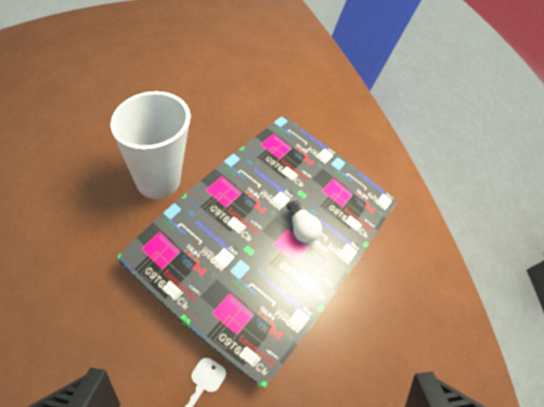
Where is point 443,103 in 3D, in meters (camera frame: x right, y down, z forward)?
(1.192, -0.734, 2.101)

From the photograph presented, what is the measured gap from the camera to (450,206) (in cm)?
159.6

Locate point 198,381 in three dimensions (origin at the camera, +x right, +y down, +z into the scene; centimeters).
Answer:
(-6.3, 14.7, 24.9)

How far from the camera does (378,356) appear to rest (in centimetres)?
29.1

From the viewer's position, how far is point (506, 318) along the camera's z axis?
1315 mm

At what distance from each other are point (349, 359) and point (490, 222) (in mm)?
1755

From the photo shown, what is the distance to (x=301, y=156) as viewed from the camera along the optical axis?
0.367 metres

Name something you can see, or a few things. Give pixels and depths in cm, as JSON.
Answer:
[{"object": "cup", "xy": [153, 128], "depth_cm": 31.4}, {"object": "bulb", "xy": [303, 222], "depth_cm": 29.6}, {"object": "book", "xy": [255, 249], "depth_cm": 30.0}, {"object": "key", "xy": [205, 380], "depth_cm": 25.1}]

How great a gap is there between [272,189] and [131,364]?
211mm

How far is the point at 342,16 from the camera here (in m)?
1.624

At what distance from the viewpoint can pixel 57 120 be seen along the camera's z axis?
1.185 ft

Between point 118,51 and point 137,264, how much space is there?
354mm

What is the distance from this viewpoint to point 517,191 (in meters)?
1.829

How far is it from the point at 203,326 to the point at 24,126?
34.5cm

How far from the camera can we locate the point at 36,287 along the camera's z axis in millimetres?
261
